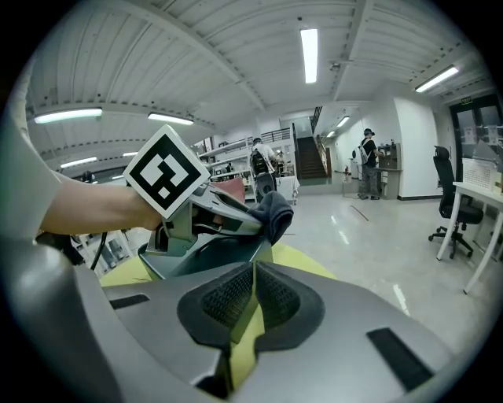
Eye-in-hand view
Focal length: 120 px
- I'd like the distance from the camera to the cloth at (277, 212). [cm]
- 19.0 centimetres
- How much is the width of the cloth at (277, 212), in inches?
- 2.7 inches
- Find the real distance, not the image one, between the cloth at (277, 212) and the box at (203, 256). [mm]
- 139 millimetres
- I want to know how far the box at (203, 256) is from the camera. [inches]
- 6.9 inches
